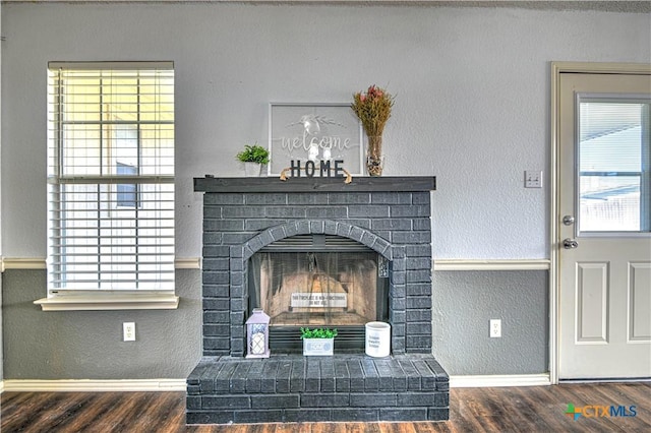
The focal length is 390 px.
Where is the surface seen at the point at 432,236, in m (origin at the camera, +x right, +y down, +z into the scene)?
(0.67, 0.12, 2.43)

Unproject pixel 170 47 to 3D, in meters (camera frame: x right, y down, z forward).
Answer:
(-0.95, -1.04, 2.38)

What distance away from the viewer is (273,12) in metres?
2.38

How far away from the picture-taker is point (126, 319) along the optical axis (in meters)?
2.38

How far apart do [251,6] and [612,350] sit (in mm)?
3122

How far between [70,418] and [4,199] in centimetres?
135

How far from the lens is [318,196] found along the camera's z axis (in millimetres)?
2287

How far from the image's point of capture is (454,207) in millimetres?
2422

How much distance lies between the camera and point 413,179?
2238 millimetres

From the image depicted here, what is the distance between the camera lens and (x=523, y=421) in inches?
79.7

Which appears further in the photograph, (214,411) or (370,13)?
(370,13)

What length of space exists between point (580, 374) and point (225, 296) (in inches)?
89.3

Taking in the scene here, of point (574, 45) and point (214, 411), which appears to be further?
point (574, 45)

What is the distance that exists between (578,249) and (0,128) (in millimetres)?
3641

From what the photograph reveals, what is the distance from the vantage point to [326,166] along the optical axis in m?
2.28

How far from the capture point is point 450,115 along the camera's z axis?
7.91 feet

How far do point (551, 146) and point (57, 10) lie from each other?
124 inches

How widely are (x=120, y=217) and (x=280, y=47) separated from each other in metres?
1.45

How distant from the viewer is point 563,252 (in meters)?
2.43

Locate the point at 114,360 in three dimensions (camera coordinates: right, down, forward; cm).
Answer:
(-130, 89, 238)
